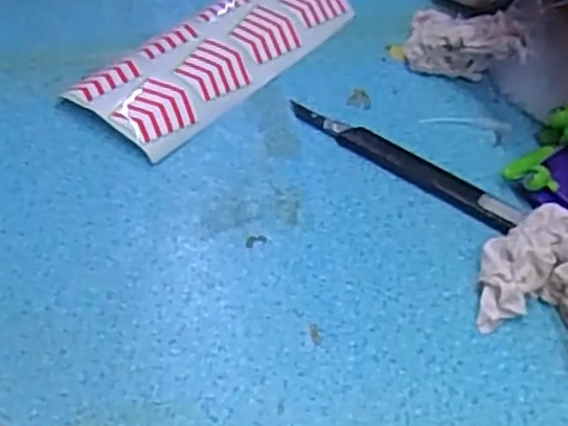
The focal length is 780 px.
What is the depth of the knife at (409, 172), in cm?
45.5
